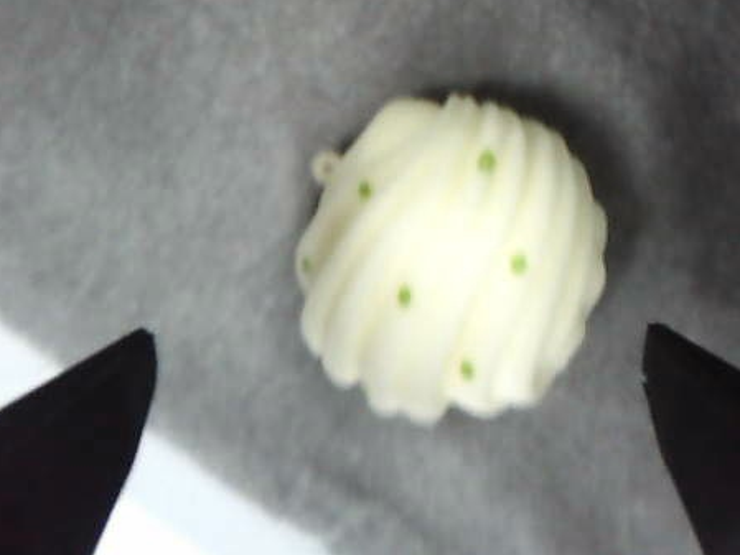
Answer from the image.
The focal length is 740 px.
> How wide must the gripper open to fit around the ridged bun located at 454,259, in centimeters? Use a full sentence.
Side to side, the width of the ridged bun located at 454,259 is about 5.5 cm.
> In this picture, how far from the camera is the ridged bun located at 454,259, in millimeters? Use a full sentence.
Along the camera's viewing axis, the ridged bun located at 454,259 is 121 mm out.
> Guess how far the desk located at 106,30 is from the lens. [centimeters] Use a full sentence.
From the viewpoint of this photo, the desk located at 106,30 is 15.1 cm away.
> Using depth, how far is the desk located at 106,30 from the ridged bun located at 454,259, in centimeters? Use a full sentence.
The direct distance between the desk located at 106,30 and the ridged bun located at 454,259 works out to 8.6 cm.
